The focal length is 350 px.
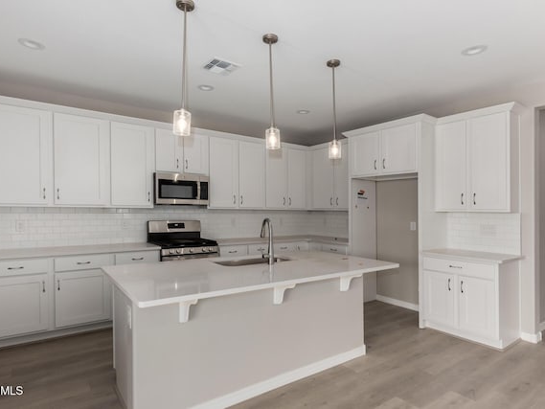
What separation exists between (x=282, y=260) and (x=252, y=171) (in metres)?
2.31

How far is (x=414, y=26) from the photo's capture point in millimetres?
2635

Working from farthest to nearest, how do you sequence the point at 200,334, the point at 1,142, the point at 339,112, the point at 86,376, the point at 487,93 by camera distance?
1. the point at 339,112
2. the point at 487,93
3. the point at 1,142
4. the point at 86,376
5. the point at 200,334

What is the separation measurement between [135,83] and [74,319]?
8.61ft

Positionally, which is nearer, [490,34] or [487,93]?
[490,34]

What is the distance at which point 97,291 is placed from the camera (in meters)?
3.79

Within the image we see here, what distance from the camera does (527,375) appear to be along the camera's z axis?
2.98m

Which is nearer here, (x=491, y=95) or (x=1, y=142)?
(x=1, y=142)

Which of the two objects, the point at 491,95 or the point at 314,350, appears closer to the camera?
the point at 314,350

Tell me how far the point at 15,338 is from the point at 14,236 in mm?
1091

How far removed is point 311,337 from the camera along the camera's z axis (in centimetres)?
298

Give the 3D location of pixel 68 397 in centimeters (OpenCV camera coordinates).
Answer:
(-150, 141, 251)

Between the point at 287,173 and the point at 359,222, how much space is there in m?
1.43

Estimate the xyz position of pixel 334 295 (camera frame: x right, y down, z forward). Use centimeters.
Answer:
(56, 82, 315)

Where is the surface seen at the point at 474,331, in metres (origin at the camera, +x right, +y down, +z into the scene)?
(2.10, 1.33, 3.70)

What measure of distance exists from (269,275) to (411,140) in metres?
2.69

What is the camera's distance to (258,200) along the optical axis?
17.8 feet

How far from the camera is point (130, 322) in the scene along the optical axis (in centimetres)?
220

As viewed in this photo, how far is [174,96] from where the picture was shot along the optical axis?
4.19m

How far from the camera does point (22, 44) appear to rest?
2.85m

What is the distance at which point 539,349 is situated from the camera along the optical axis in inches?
140

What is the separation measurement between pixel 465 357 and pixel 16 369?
13.2 feet

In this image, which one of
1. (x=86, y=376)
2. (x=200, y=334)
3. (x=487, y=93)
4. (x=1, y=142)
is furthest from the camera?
(x=487, y=93)
